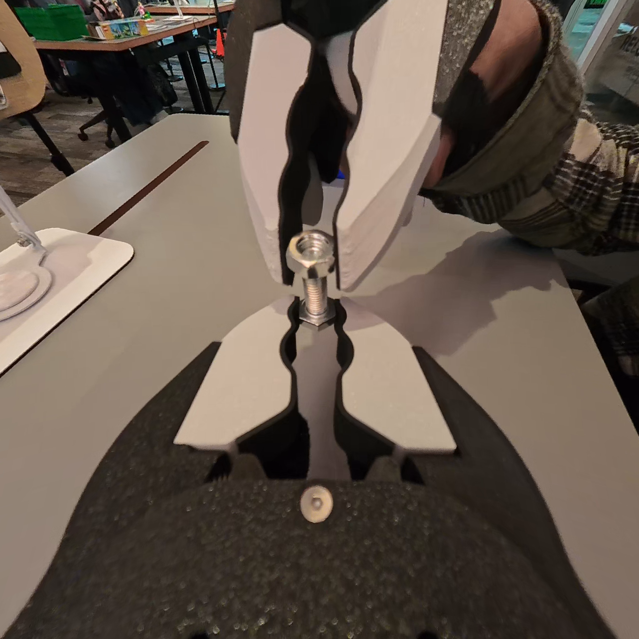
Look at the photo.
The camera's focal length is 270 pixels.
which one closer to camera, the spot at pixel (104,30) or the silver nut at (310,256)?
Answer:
The silver nut at (310,256)
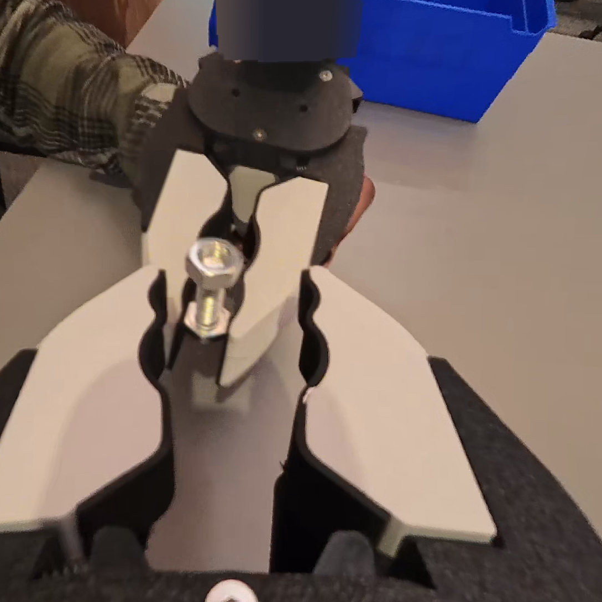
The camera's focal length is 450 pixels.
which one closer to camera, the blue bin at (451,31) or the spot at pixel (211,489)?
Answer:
The spot at pixel (211,489)
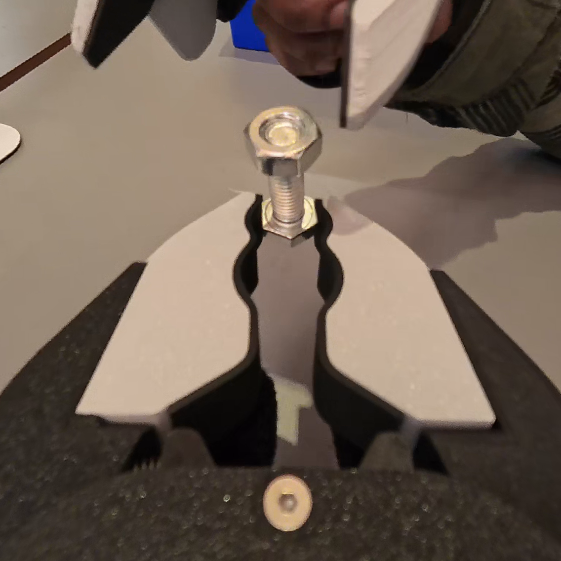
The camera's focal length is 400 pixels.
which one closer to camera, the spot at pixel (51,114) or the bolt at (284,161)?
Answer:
The bolt at (284,161)
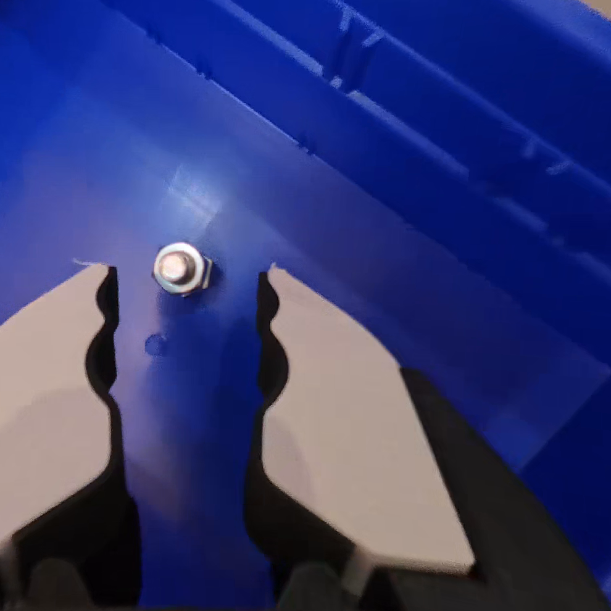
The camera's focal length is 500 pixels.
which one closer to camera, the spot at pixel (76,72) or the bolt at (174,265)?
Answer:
The bolt at (174,265)
